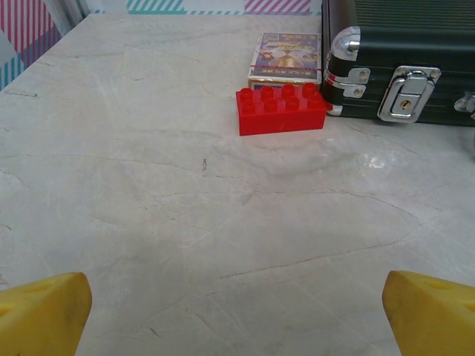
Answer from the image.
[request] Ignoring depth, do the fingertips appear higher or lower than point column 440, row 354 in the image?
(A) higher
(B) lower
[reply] A
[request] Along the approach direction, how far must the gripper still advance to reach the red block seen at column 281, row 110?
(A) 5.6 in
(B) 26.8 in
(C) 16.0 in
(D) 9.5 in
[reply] A
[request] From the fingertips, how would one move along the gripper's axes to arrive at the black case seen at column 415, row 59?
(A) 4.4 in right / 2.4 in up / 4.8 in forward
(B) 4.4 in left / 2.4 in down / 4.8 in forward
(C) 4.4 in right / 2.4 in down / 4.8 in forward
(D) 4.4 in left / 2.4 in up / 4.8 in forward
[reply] A
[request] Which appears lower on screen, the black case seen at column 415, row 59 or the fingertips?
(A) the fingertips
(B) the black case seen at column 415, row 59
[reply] A
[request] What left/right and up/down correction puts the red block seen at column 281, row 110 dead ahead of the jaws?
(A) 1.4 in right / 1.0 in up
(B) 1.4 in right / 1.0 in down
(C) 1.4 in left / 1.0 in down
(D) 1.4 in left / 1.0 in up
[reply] A
